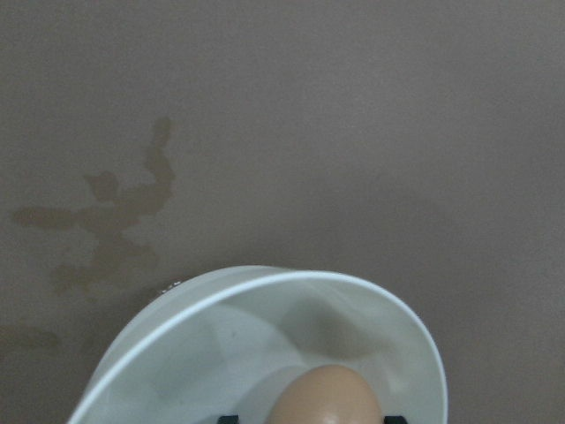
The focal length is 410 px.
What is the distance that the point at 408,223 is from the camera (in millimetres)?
183

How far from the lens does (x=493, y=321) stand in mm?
205

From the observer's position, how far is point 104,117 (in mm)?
136

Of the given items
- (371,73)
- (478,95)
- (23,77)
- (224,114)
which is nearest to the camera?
(23,77)

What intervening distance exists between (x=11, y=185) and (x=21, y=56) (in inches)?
1.58

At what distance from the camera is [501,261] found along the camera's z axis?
0.206 metres

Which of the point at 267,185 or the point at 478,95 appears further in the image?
the point at 478,95

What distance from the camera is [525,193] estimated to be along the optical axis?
21.0cm

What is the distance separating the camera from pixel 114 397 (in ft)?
0.444

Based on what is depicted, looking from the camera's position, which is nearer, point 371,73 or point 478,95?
point 371,73

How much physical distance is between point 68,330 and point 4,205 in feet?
0.146

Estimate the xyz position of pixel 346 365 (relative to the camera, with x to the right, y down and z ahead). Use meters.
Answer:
(0.026, 0.062, 0.169)

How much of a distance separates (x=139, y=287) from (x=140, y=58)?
0.078 m

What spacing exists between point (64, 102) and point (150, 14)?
0.041 meters

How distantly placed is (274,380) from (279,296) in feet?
0.108

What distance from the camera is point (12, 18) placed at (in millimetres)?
125

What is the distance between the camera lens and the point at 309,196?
0.540ft

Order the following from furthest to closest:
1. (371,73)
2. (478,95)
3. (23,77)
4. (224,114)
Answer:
(478,95), (371,73), (224,114), (23,77)

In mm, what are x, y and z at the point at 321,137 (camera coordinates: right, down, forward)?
(16, -31, 166)

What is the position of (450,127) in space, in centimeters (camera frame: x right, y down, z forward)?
(7.8, -4.0, 19.0)

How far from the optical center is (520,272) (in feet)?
0.691

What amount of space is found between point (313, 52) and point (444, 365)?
0.153 m

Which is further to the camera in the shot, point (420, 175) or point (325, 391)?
point (420, 175)
